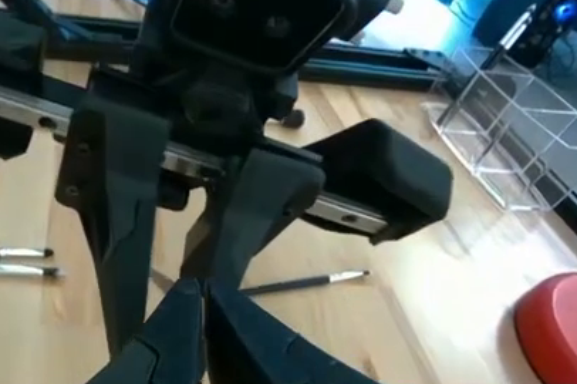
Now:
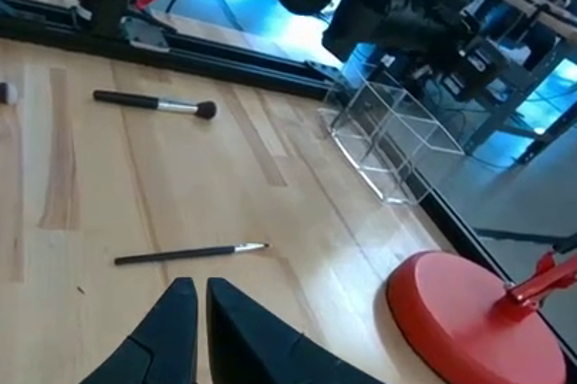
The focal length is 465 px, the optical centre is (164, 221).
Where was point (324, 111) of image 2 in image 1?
[429, 105]
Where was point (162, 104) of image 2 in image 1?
hidden
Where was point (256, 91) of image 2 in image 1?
[348, 90]
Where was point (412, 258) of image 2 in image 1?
[548, 282]
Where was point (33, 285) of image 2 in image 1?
hidden
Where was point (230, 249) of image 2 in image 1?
[325, 279]
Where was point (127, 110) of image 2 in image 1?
hidden
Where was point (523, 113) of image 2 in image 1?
out of view
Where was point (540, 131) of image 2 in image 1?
out of view
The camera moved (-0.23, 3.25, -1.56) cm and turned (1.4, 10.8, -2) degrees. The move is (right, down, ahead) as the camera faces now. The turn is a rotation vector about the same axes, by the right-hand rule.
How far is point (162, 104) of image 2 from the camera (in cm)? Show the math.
In image 1: hidden, so can't triangulate
Depth by eye ≈ 49.8 cm
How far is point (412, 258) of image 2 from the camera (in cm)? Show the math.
In image 1: (548, 282)
Lens distortion: too large to triangulate
Depth by eye ≈ 41.8 cm
